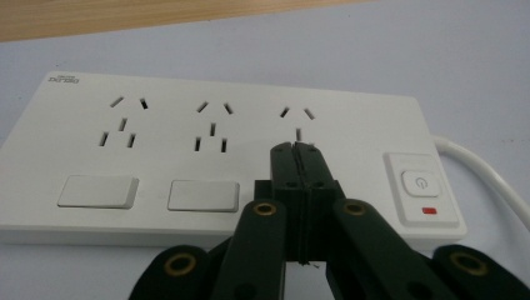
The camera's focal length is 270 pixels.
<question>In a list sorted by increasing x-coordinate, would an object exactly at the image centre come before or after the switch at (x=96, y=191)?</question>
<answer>after</answer>
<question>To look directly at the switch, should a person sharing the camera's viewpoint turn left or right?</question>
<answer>left</answer>
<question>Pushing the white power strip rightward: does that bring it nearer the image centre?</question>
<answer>yes</answer>
